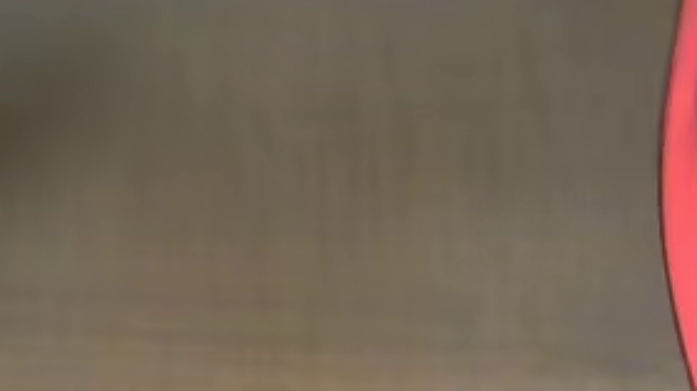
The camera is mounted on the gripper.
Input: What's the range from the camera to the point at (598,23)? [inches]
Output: The depth is 19.6 inches.
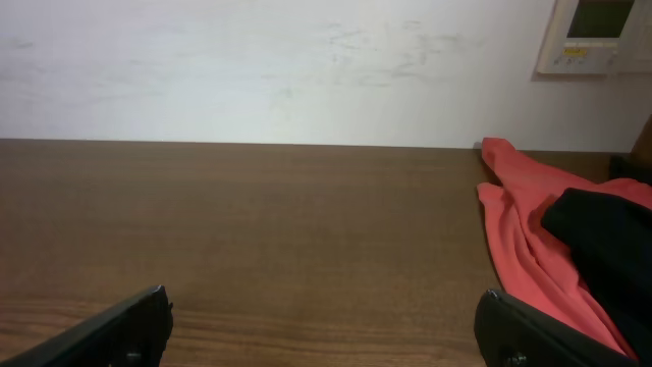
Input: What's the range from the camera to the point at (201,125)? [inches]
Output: The depth is 24.5 inches.
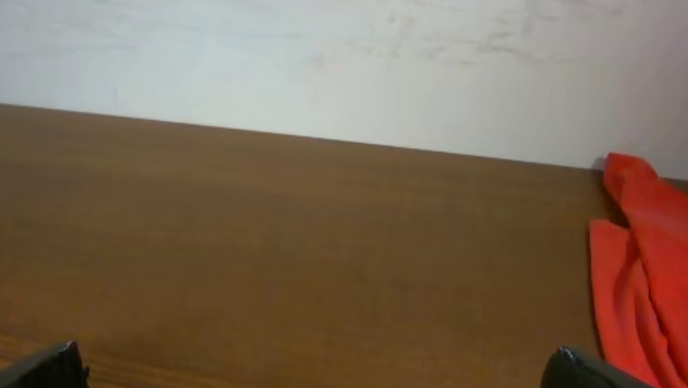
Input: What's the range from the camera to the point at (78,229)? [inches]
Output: The depth is 16.6 inches.
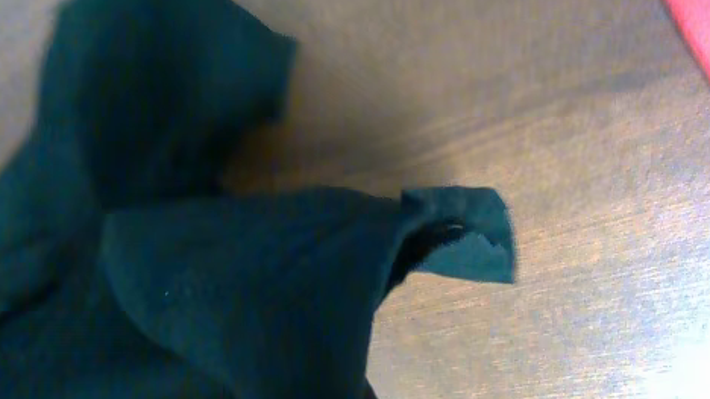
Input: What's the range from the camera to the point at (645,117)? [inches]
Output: The depth is 12.6 inches.
